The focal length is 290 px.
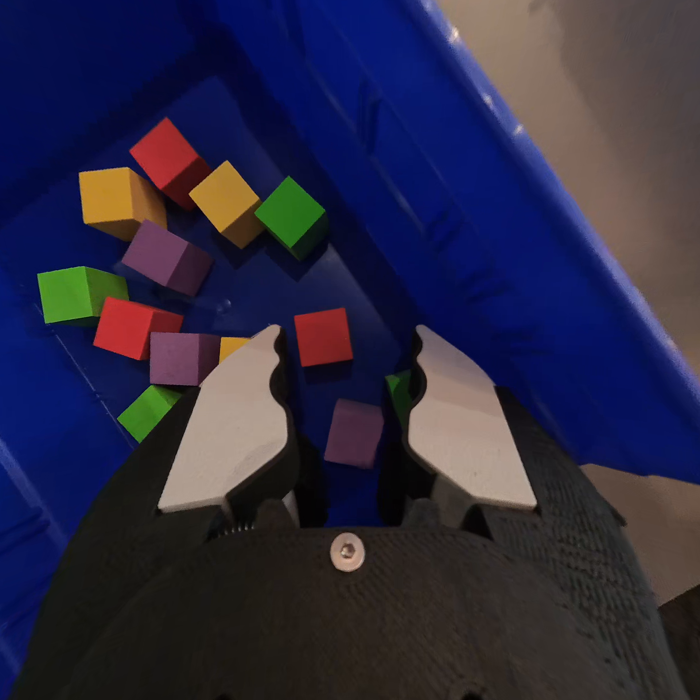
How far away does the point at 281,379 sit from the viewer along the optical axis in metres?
0.101

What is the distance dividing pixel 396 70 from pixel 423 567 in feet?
0.375

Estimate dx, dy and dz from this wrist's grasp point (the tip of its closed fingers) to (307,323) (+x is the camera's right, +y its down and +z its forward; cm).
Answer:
(-2.0, -0.3, -0.3)

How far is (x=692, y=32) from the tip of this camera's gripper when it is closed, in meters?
0.243

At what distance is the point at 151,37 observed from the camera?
0.153m

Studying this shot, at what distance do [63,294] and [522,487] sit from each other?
205mm

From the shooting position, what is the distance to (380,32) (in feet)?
0.250

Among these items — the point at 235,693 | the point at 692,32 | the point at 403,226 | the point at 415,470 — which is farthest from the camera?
the point at 692,32

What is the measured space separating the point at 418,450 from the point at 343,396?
0.322ft

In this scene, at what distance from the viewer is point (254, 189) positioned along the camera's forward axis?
0.167 meters

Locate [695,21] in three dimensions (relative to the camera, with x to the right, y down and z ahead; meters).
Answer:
(0.183, -0.174, 0.156)

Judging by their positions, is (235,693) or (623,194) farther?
(623,194)

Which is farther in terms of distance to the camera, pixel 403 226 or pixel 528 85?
pixel 528 85

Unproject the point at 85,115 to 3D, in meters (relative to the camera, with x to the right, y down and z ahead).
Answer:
(-0.147, -0.131, 0.163)

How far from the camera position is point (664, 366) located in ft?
0.207

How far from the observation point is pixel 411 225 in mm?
118

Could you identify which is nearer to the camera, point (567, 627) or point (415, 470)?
point (567, 627)

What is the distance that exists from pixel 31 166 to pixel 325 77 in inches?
7.20

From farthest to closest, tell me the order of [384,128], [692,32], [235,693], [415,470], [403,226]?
1. [692,32]
2. [403,226]
3. [384,128]
4. [415,470]
5. [235,693]

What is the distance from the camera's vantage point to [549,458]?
0.069 meters

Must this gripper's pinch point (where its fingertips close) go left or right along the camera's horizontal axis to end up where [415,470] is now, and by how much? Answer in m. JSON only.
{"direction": "right", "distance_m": 0.016}

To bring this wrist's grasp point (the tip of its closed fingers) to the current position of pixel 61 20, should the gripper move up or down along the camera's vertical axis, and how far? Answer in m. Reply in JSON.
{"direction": "up", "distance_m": 0.138}

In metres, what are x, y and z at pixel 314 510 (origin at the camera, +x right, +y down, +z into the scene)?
(-0.020, 0.092, 0.167)

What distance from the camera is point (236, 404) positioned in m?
0.084

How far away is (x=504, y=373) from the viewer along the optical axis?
122 millimetres

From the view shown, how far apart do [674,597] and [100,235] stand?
38.3cm

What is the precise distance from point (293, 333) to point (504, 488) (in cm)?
12.9
